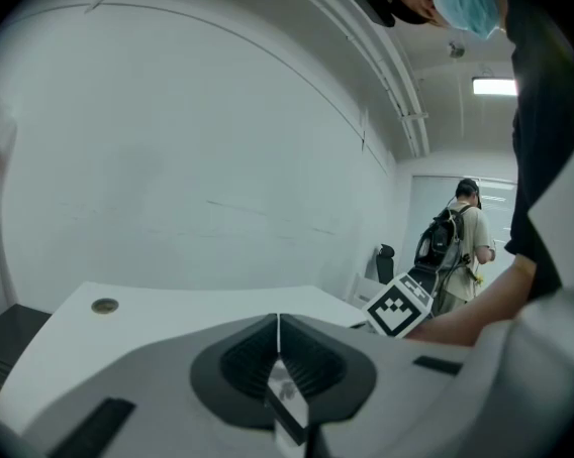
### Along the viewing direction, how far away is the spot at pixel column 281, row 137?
32.8 inches

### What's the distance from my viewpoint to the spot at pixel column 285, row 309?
17.6 inches

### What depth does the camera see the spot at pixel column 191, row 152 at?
22.1 inches

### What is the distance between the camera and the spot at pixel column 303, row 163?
37.7 inches

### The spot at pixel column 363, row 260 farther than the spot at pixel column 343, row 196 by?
16.9 inches

